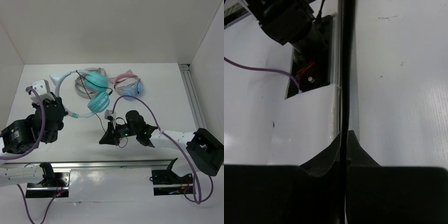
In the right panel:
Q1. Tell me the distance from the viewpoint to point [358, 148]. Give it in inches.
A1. 4.0

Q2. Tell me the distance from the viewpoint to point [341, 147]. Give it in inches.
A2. 4.1

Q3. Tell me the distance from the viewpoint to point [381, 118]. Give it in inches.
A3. 11.1

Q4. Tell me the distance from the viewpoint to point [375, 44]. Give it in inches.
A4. 13.6

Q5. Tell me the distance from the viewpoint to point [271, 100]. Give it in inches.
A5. 17.2

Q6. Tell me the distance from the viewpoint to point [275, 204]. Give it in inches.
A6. 1.2

